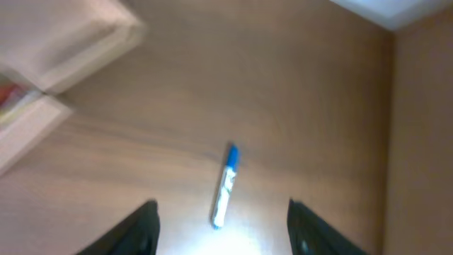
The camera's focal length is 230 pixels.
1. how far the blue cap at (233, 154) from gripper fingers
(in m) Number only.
0.308
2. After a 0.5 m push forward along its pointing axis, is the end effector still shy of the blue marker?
no
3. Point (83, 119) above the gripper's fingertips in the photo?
yes
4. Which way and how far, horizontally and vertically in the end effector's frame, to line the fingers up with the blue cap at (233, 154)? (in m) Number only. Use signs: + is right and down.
[+0.015, +0.140]
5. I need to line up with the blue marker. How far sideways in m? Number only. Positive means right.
+0.008
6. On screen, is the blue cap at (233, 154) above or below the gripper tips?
above
